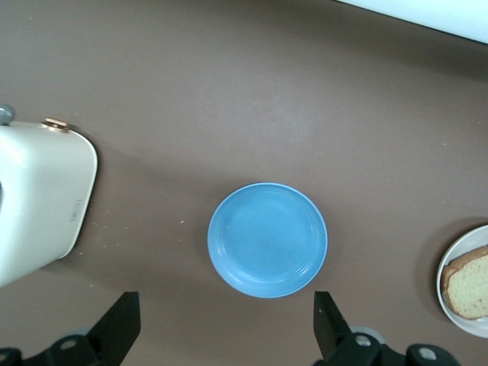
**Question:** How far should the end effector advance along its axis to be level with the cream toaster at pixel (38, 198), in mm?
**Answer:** 223mm forward.

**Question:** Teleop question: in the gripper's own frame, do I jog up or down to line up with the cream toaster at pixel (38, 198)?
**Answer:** It's up in the gripper's frame.

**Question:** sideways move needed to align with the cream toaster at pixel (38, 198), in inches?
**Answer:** Best guess: 10.4in to the left.

